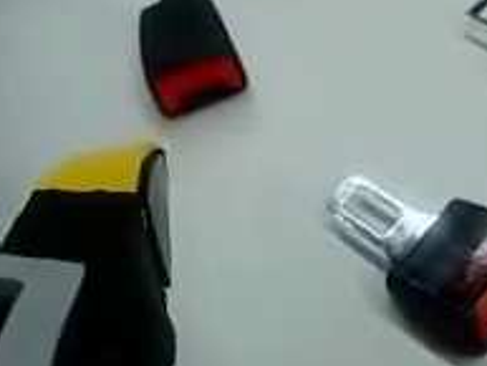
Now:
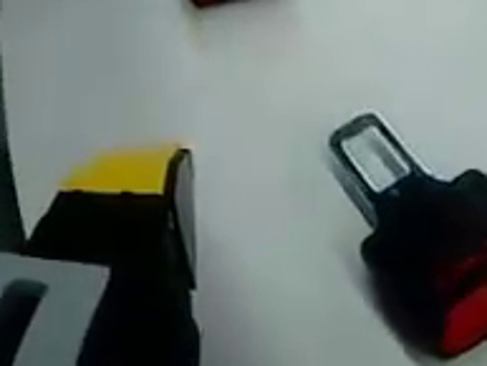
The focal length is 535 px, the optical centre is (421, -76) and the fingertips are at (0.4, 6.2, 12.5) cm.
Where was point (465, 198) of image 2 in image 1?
[457, 221]
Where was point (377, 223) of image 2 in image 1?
[389, 261]
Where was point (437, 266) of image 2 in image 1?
[451, 278]
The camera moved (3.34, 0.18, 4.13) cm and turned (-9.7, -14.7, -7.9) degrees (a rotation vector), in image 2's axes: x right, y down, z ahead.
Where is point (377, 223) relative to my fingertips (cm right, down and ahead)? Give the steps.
Same point in image 1: (389, 261)
Lens distortion: large, but it has little effect on this depth
Corrected for the turn = (389, 261) rotated by (9.7, 14.7, 7.9) degrees = (487, 150)
Shift in x = 487 - 377 = 110 px
Pixels from centre = 487 - 421 = 66 px
Depth = (focal length * move right - pixels from centre * move ahead) / shift = (535 * 3.34 - 66 * 4.13) / 110 = (1786.9 - 272.58) / 110 = 1514.32 / 110 = 13.8 cm
Right of the camera ≈ -1.3 cm
Down from the camera ≈ 8.7 cm
From the fingertips = (right, down, depth) - fingertips = (-1.3, 8.7, 13.8) - (0.4, 6.2, 12.5) = (-1.7, 2.5, 1.3) cm
Between the fingers? no
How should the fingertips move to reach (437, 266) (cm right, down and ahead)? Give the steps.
Same point in image 1: (451, 278)
Lens distortion: large, but it has little effect on this depth
Corrected for the turn = (451, 278) rotated by (9.7, 14.7, 7.9) degrees = (543, 179)
Shift in x = 543 - 437 = 106 px
Pixels from centre = 543 - 421 = 122 px
Depth = (focal length * move right - pixels from centre * move ahead) / shift = (535 * 3.34 - 122 * 4.13) / 106 = (1786.9 - 503.86) / 106 = 1283.04 / 106 = 12.1 cm
Right of the camera ≈ 0.4 cm
Down from the camera ≈ 9.0 cm
From the fingertips = (right, down, depth) - fingertips = (0.4, 9.0, 12.1) - (0.4, 6.2, 12.5) = (0.0, 2.8, -0.4) cm
Between the fingers? no
